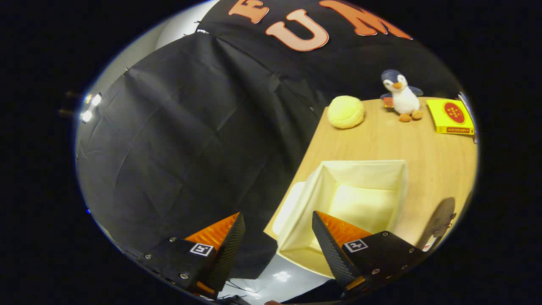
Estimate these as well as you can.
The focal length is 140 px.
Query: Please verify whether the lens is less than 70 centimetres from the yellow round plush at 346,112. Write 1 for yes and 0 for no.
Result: 1
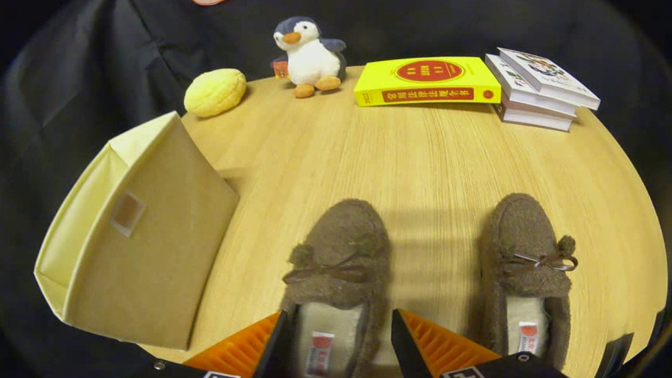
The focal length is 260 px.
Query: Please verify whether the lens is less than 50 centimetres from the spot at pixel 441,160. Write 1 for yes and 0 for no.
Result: 1
